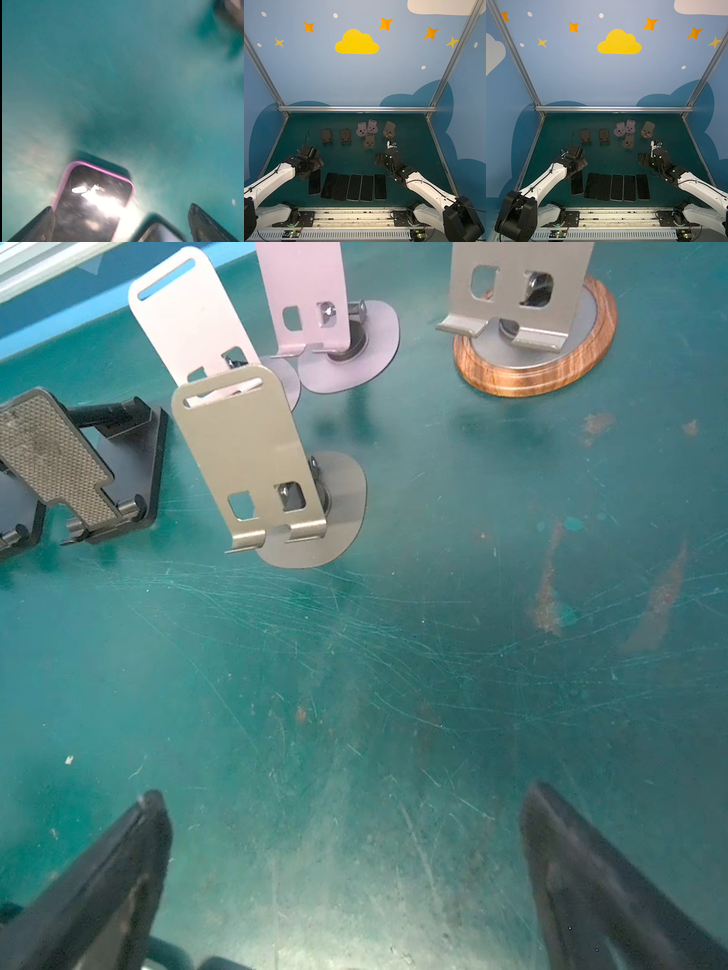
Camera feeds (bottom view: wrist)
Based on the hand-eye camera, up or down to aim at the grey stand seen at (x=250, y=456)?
Up from the camera's view.
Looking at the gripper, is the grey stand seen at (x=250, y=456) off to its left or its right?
That's left.
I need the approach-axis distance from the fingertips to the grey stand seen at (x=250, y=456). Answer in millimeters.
Looks like 148 mm.
